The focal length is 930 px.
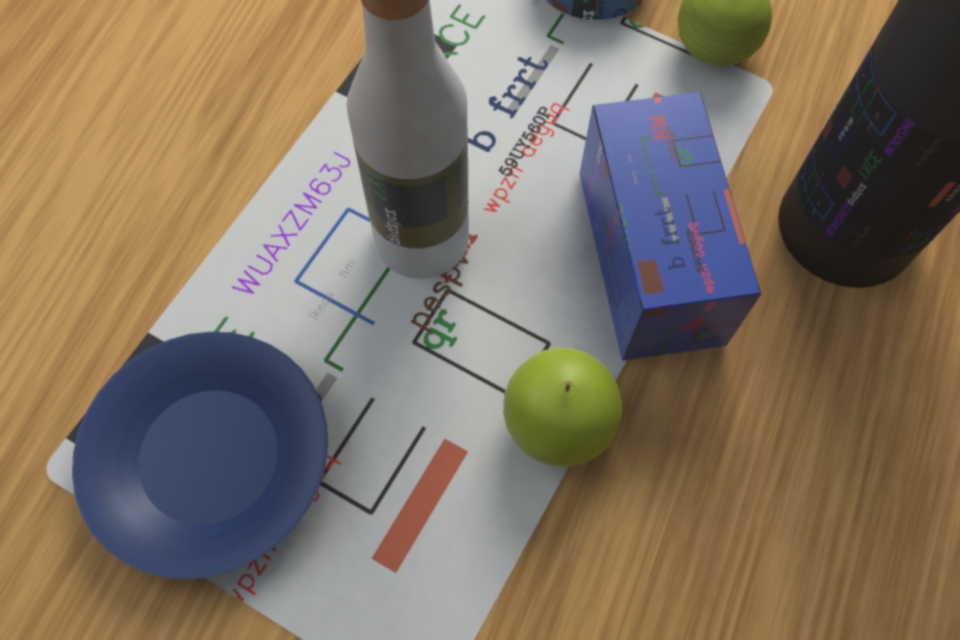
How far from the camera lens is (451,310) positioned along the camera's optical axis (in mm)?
567

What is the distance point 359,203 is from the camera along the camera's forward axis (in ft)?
1.957

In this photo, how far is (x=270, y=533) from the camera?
496 millimetres

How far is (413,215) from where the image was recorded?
50.3 cm

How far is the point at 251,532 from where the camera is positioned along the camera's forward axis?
500mm

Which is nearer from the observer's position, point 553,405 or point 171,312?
point 553,405

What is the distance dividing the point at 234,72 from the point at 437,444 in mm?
301

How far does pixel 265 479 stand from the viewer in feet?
1.708

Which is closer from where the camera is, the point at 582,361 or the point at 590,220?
the point at 582,361

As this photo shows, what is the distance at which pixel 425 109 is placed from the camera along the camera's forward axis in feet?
1.422

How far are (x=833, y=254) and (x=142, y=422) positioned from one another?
1.363 ft

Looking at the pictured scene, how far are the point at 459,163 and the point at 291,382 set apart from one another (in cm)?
16.0

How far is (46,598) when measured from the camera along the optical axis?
49.9cm

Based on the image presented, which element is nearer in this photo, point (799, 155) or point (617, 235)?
point (617, 235)

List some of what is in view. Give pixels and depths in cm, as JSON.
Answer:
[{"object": "box", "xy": [665, 227], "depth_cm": 50.5}]

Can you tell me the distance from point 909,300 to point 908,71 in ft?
0.632

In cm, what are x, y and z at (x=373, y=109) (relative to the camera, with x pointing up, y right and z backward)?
(9.9, -5.0, -43.5)

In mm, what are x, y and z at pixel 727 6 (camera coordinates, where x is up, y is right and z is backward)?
(201, 158, -593)
